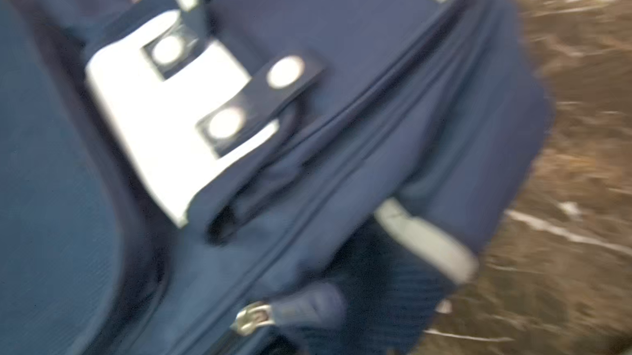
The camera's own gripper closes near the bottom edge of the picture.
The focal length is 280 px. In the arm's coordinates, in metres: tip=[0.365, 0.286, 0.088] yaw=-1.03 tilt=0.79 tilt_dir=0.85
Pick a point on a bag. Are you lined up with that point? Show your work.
Bag: pixel (329, 197)
Going straight down, the gripper lands at: (341, 347)
Offset right in the picture ≈ -0.003 m
Offset up in the picture ≈ 0.050 m
Picture right, in the arm's axes = (cos(yaw), sin(yaw)) = (cos(-1.03), sin(-1.03)) = (0.515, -0.857)
Picture up, in the arm's axes = (-sin(yaw), cos(yaw)) = (0.857, 0.515)
Move = offset right * picture right + offset up * picture up = -0.003 * (0.515, -0.857) + 0.050 * (0.857, 0.515) = (0.041, 0.028) m
New position = tip + move = (0.365, 0.286) + (0.041, 0.028) = (0.406, 0.314) m
Distance to move = sqrt(0.041^2 + 0.028^2) = 0.050 m
Lined up (within 0.02 m)? 0.050 >= 0.02, so no
